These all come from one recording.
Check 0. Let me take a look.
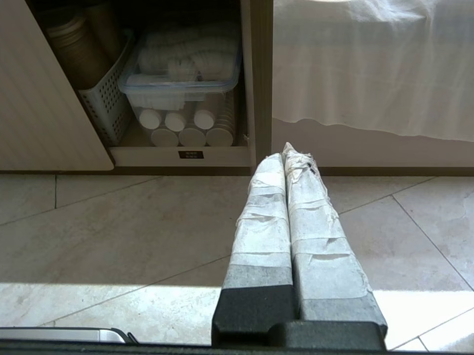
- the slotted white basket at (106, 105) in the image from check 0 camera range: 88.8 centimetres
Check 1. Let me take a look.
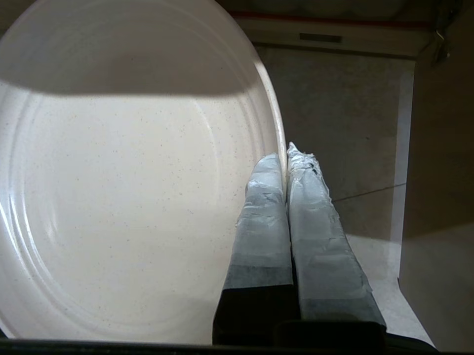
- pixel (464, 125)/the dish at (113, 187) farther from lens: pixel (464, 125)
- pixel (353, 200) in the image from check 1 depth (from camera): 61.5 centimetres
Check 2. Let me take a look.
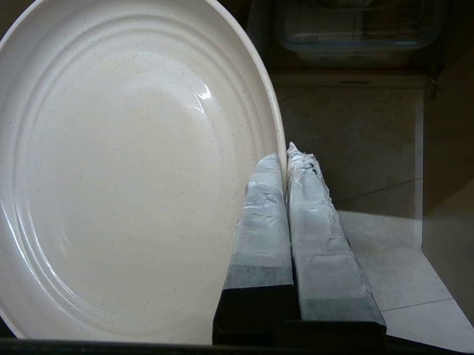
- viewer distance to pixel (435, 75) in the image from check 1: 43.1 centimetres
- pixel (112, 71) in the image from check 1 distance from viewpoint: 18.6 centimetres
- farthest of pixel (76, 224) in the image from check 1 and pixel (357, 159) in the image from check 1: pixel (357, 159) in the image from check 1
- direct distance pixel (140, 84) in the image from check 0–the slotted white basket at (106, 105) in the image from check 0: 15.7 centimetres
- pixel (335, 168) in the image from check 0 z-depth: 91.0 centimetres
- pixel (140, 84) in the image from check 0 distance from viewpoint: 79.3 centimetres
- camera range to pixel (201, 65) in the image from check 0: 86.3 centimetres
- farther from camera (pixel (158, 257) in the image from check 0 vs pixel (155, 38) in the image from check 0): pixel (155, 38) in the image from check 0
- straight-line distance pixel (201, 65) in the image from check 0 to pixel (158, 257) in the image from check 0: 51.8 centimetres
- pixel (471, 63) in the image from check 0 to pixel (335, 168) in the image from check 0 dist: 40.9 centimetres
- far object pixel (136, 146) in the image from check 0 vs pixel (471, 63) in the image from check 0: pixel (136, 146) in the image from check 0
